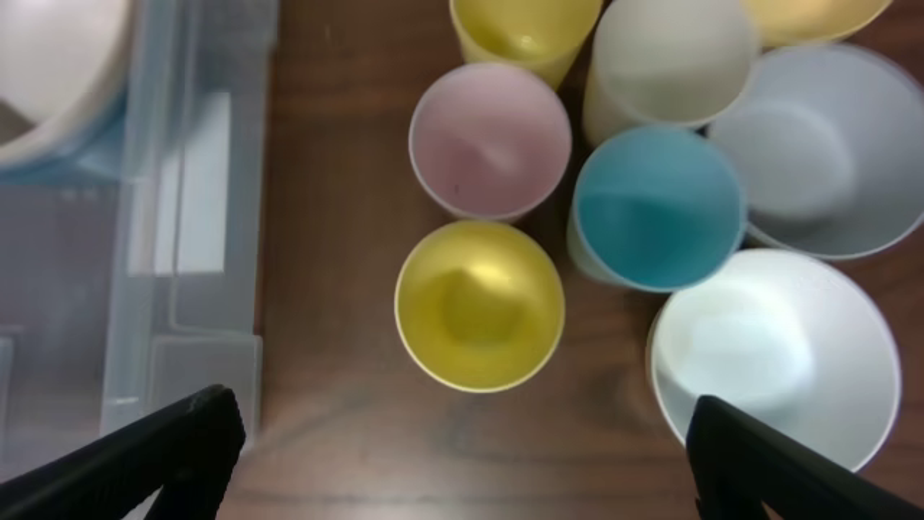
(1) A stop to keep the yellow cup at (x=524, y=33) from being dragged toward the gripper should go on which side of the yellow cup at (x=524, y=33), right or left, in the camera's view?
Solution: left
(2) In the camera image, is it false that the pink cup at (x=488, y=124) isn't on the blue cup at (x=659, y=208)'s left?
Solution: yes
(3) If the image were rotated by 180 degrees, would the blue cup at (x=659, y=208) lie to the right or left of the pink cup at (x=488, y=124)?
Solution: left
